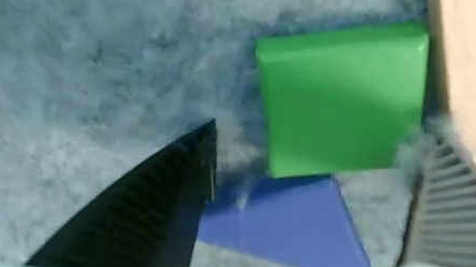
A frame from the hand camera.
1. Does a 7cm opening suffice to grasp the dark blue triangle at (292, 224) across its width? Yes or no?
yes
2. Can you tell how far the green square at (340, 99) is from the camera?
10.5cm
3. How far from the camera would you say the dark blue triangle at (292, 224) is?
12.6cm
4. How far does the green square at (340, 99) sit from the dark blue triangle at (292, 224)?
4.1cm
